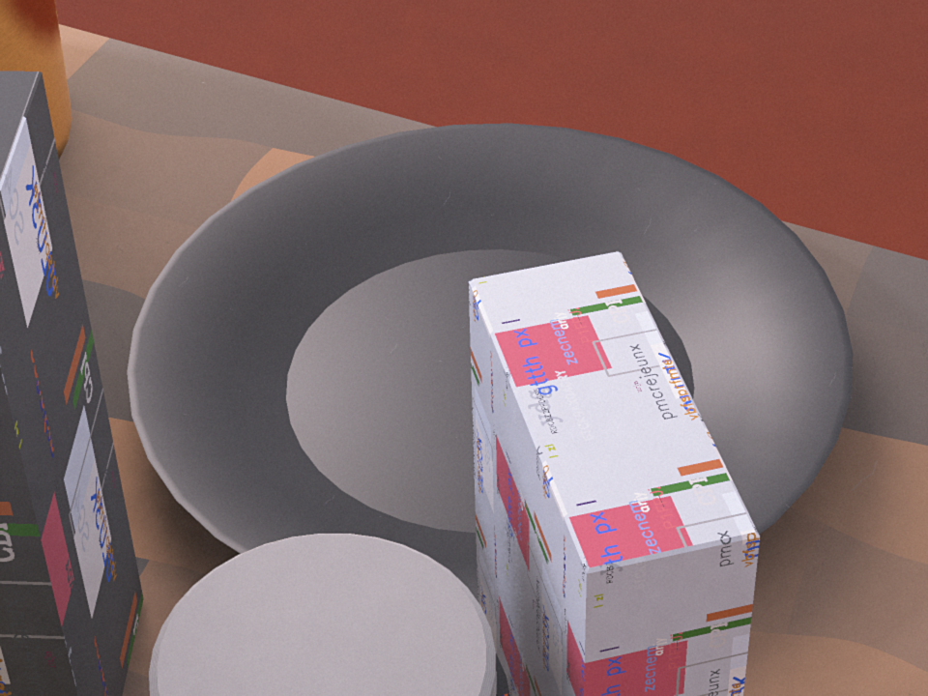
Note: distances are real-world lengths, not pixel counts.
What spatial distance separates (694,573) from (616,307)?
77 millimetres

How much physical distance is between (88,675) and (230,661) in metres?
0.141

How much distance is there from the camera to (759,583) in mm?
669

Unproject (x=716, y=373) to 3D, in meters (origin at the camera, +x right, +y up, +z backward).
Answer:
(0.086, -0.009, -0.730)

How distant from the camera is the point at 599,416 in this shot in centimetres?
47.4

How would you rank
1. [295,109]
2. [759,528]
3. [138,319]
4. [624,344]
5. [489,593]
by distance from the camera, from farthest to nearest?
[295,109] > [138,319] > [759,528] > [489,593] > [624,344]

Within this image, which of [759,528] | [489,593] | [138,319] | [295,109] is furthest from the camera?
[295,109]

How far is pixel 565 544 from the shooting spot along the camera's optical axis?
0.457 meters

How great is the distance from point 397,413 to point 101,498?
0.142 meters

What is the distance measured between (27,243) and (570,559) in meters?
0.163

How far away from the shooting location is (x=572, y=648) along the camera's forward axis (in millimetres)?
471

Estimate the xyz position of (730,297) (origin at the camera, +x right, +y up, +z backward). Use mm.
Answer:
(94, 18, -751)

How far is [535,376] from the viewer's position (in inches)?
19.06

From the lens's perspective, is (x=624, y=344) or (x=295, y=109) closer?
(x=624, y=344)

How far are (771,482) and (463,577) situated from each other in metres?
0.103

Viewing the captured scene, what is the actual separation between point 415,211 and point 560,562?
0.341 metres

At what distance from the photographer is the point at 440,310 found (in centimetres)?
76.0

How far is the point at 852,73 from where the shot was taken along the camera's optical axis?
2255 mm

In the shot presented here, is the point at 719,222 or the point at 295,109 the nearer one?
the point at 719,222

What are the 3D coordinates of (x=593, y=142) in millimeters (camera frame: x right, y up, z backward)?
(48, 77, -800)

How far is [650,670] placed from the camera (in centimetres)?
46.9

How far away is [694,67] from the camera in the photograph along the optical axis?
7.449 ft
